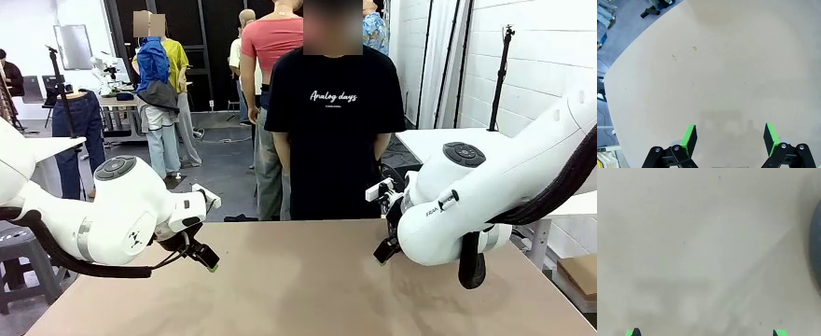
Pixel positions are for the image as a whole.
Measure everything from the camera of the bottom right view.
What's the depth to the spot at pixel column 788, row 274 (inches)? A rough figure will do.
11 in
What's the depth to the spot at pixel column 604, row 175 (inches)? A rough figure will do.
10 in
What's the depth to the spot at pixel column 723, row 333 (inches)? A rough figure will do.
9 in
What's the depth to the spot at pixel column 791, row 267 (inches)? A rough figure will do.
11 in
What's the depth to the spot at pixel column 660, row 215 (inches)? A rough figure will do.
10 in
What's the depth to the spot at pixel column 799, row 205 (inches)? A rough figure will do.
11 in
